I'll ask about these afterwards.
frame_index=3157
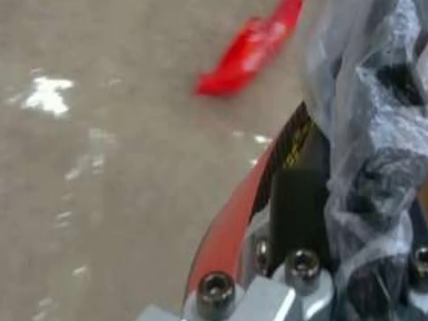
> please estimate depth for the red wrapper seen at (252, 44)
0.584 meters
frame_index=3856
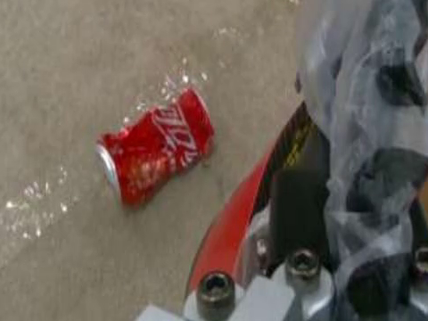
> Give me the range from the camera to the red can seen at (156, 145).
0.504 meters
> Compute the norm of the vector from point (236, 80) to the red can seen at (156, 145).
0.143 meters
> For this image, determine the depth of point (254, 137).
0.564 meters
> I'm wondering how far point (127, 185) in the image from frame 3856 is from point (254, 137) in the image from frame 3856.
0.169 meters
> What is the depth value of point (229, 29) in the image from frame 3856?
0.619 meters
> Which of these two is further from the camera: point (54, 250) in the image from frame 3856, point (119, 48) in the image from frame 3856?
Point (119, 48) in the image from frame 3856
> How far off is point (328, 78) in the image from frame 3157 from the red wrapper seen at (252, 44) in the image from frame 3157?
0.495 meters
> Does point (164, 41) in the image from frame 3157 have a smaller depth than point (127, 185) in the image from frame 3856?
Nope
